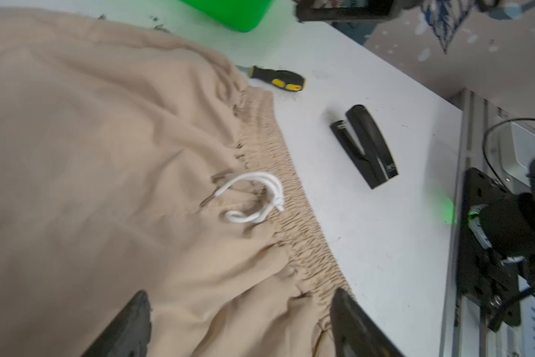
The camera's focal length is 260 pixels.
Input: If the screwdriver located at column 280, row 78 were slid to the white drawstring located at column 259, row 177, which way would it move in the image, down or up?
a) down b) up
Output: a) down
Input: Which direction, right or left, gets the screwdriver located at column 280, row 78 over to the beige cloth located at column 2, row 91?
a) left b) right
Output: a) left
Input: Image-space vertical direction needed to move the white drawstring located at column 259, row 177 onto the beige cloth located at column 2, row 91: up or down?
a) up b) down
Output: a) up
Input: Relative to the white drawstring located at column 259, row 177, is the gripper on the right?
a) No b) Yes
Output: a) No
